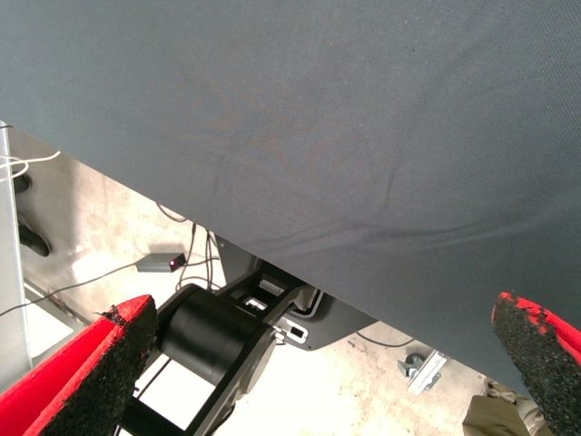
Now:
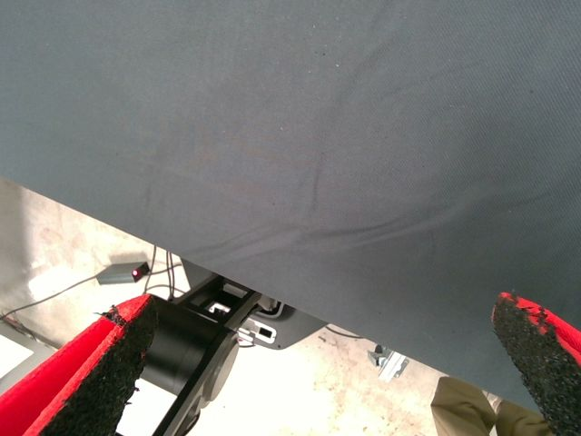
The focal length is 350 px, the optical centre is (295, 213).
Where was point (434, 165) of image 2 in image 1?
[521, 169]
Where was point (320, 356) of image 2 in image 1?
[348, 361]
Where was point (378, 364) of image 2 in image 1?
[408, 375]
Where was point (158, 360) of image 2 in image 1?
[197, 349]
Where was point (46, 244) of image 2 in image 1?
[92, 230]
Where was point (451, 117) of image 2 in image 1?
[547, 119]
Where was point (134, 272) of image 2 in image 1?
[171, 263]
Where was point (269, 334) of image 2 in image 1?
[300, 334]
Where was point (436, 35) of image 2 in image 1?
[539, 32]
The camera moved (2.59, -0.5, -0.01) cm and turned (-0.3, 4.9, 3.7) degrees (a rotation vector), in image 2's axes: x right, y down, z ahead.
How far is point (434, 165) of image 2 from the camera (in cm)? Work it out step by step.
Match in image 1: (521, 169)
Lens distortion: small
Corrected for the turn = (521, 169) rotated by (0.3, -4.9, -3.7) degrees = (478, 156)
Parallax in x = 478 - 434 = 44 px
Pixels from centre = 478 - 295 = 183 px
Depth = (focal length * move right - pixels from centre * move ahead) / parallax = (350 * 2.59 - 183 * (-0.01)) / 44 = (906.5 - (-1.83)) / 44 = 908.33 / 44 = 20.6 cm
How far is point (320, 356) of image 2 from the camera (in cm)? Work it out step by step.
Match in image 1: (348, 361)
Lens distortion: small
Corrected for the turn = (348, 361) rotated by (0.3, -4.9, -3.7) degrees = (327, 355)
Parallax in x = 327 - 320 = 7 px, too small to triangulate
Estimated depth: about 141.1 cm
